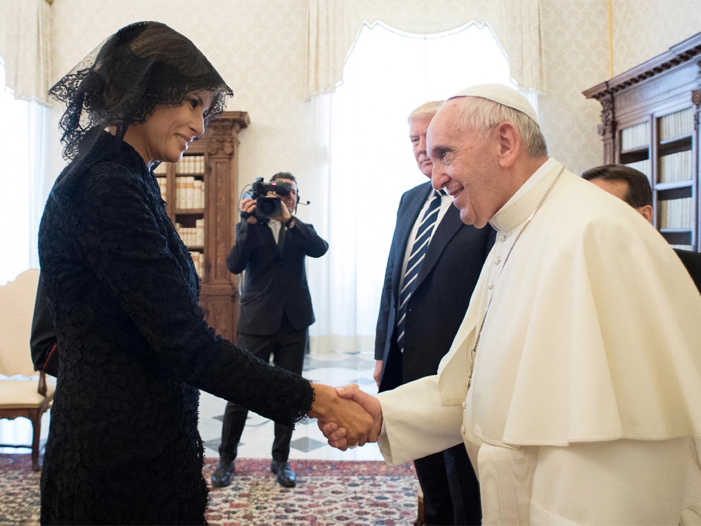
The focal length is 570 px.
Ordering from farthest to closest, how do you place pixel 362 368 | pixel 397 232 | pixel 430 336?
pixel 362 368 → pixel 397 232 → pixel 430 336

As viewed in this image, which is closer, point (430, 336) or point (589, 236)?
point (589, 236)

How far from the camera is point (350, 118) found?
7000 millimetres

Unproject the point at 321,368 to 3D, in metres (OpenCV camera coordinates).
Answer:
(-0.31, 1.13, 6.08)

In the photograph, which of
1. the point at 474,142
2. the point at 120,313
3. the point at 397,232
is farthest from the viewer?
the point at 397,232

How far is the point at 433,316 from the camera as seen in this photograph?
2160 mm

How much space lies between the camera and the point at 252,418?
14.0 feet

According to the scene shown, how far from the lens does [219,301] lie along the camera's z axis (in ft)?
21.4

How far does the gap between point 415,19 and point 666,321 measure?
6541 mm

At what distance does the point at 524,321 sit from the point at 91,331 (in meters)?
0.89

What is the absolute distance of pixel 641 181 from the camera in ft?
7.01

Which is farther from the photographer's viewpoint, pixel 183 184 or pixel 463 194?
pixel 183 184

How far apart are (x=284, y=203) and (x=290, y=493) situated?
1629 millimetres

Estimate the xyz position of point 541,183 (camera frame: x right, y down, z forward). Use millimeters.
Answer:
(464, -193, 1377)

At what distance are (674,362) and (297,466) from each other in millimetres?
2614

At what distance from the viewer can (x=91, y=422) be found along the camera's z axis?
3.58ft

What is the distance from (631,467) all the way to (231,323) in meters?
5.81

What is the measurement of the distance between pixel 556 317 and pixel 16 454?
141 inches

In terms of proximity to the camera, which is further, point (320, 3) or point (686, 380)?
point (320, 3)

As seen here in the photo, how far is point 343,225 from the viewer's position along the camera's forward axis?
23.0 ft

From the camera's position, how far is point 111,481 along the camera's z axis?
3.66ft

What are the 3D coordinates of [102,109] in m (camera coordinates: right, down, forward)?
(-0.51, -0.32, 1.16)

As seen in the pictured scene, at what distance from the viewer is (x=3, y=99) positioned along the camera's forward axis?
287 inches
